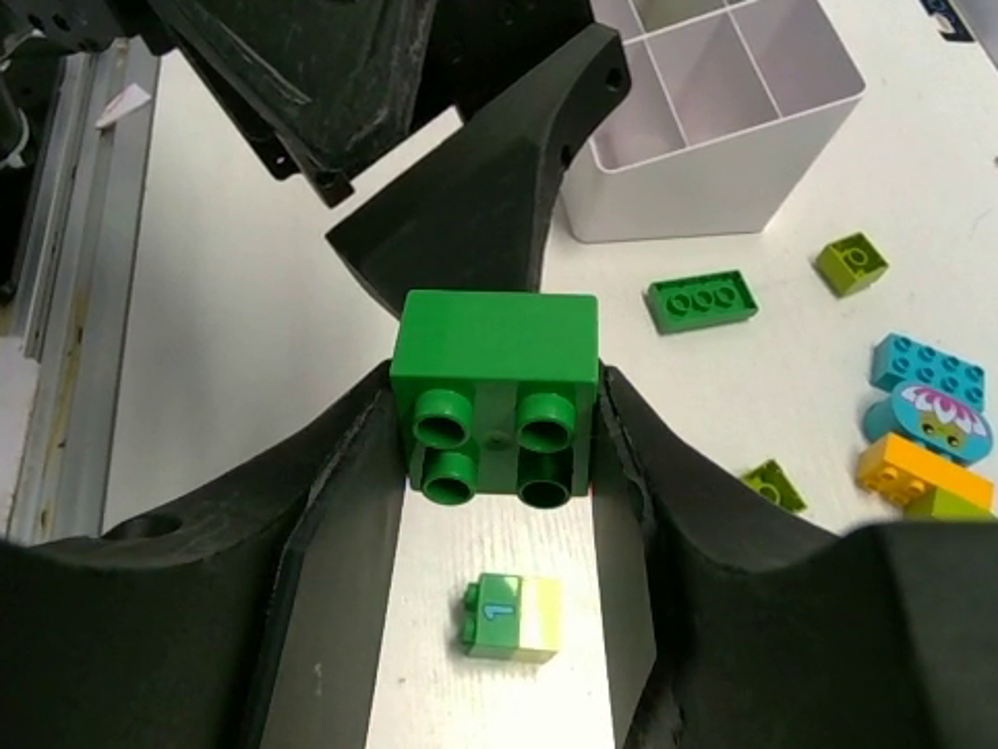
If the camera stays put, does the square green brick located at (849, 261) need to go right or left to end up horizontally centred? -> left
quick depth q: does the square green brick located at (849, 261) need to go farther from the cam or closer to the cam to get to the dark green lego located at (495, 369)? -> closer
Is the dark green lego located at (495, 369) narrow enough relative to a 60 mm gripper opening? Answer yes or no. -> yes
